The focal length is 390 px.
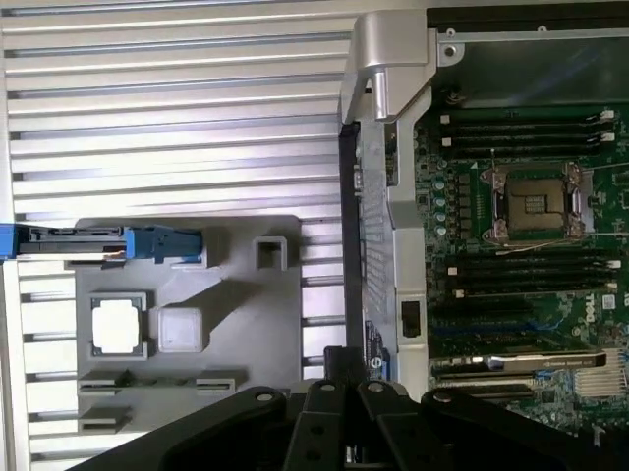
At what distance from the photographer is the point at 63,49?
1.226 ft

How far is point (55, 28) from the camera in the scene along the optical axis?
37.4 cm

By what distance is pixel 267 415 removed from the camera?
0.313 ft

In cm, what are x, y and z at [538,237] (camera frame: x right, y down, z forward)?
(20.9, -0.2, 35.8)

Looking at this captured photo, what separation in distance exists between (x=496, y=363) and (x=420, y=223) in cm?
15.9

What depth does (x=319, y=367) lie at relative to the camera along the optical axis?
377 mm

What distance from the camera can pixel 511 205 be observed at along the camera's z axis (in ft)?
1.174

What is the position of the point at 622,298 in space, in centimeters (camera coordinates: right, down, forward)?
(29.2, 5.6, 36.2)

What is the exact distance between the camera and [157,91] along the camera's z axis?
1.223 feet

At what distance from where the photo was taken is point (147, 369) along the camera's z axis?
0.370 metres

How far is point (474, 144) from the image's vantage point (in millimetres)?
356

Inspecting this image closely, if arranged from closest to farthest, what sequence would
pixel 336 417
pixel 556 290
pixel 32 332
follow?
pixel 336 417 → pixel 556 290 → pixel 32 332

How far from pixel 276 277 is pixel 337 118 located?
0.164m

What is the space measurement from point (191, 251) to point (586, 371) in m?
0.372

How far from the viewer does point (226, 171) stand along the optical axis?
0.374 m

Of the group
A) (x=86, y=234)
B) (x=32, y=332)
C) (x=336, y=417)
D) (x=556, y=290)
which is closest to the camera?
(x=336, y=417)

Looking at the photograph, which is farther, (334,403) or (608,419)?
(608,419)

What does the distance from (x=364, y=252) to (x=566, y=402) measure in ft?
0.806

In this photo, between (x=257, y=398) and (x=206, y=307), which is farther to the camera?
(x=206, y=307)

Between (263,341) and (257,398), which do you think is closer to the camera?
(257,398)

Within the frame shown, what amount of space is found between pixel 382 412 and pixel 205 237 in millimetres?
268

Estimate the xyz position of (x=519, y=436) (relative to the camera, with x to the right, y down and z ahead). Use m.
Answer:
(0.046, 0.044, 0.085)

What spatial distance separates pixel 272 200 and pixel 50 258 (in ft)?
0.639
